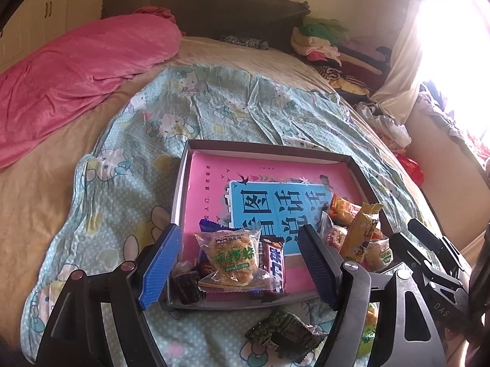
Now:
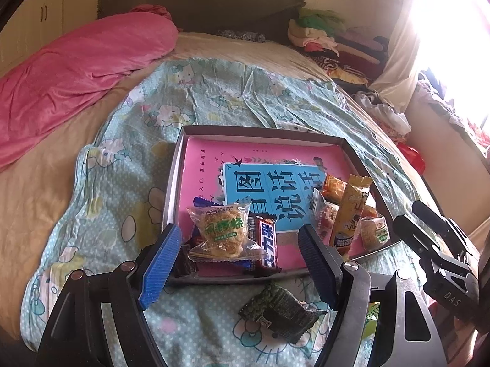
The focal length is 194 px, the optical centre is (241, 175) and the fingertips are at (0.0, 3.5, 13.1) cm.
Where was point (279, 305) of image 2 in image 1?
[287, 329]
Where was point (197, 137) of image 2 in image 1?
[202, 152]
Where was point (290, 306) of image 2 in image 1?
[297, 330]
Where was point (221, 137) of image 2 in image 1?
[227, 153]
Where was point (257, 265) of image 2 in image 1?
[265, 291]
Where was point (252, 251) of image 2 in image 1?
[263, 280]
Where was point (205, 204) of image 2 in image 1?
[211, 227]
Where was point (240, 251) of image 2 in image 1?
[250, 279]
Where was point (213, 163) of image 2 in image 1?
[219, 181]
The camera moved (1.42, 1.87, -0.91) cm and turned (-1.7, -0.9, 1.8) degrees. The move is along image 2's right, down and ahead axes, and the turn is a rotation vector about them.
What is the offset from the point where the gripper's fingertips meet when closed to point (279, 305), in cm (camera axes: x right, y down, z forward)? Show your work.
Match in image 1: (287, 329)
Lens distortion: too large to triangulate
Depth by eye ~ 14.6 cm
Right of the camera ~ 3.4 cm
Down from the camera ~ 11.8 cm
Offset = (right, down, depth) - fingertips = (3.4, 11.8, 14.6) - (0.0, 3.5, 13.1) = (3.4, 8.3, 1.5) cm
If I closed now, would that point be between the fingertips? no
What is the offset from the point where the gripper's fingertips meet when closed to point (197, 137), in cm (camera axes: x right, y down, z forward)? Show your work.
Match in image 1: (202, 152)
Lens distortion: too large to triangulate
Depth by eye ~ 30.4 cm
Right of the camera ~ -7.2 cm
Down from the camera ~ -6.2 cm
Offset = (right, down, depth) - fingertips = (-7.2, -6.2, 30.4) - (0.0, 3.5, 13.1) = (-7.2, -9.7, 17.3) cm
If I closed now, would that point be between the fingertips? no
